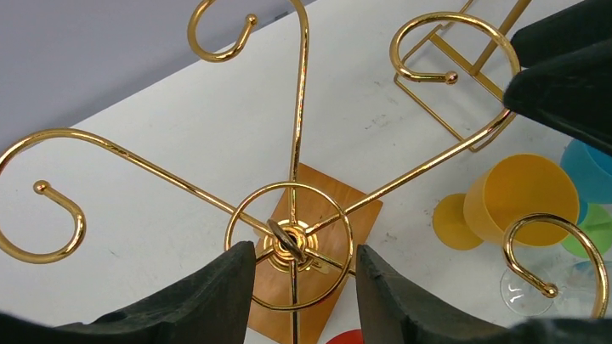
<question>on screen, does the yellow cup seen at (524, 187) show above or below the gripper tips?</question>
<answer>The yellow cup seen at (524, 187) appears above the gripper tips in the camera image.</answer>
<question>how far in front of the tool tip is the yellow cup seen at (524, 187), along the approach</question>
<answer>Approximately 16.0 cm.</answer>
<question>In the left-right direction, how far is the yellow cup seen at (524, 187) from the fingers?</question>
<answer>It comes to 20.4 cm to the right.</answer>
